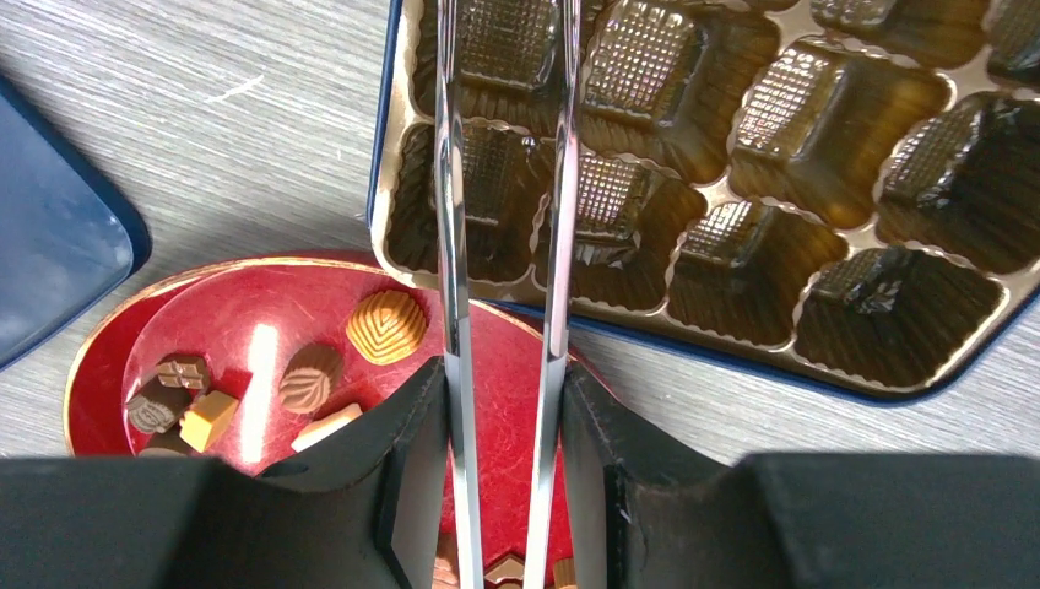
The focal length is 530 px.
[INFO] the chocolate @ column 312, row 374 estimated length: 3.6 centimeters
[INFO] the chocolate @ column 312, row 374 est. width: 2.2 centimeters
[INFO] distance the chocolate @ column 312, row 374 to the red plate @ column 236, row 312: 4.5 centimeters
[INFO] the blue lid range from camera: 22.6 centimeters
